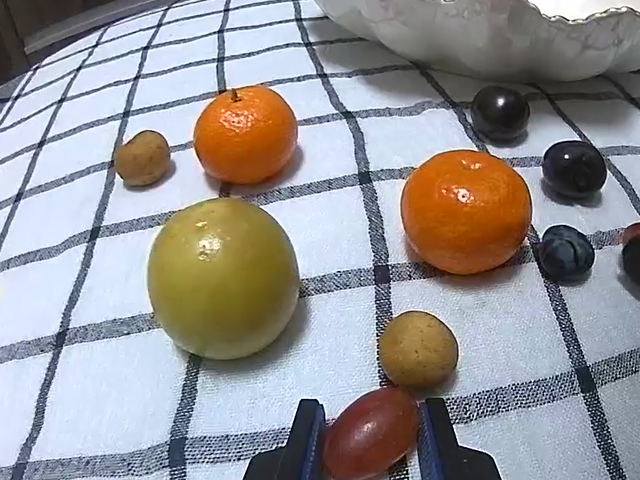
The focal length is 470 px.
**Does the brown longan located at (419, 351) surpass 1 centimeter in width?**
yes

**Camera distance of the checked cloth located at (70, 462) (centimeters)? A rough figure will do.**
It's 12 centimeters away.

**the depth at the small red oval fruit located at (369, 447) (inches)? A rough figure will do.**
Roughly 4 inches.

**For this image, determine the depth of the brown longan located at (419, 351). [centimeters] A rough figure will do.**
Depth: 12 centimeters.

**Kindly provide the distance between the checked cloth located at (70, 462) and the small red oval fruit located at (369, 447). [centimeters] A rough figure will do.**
10 centimeters

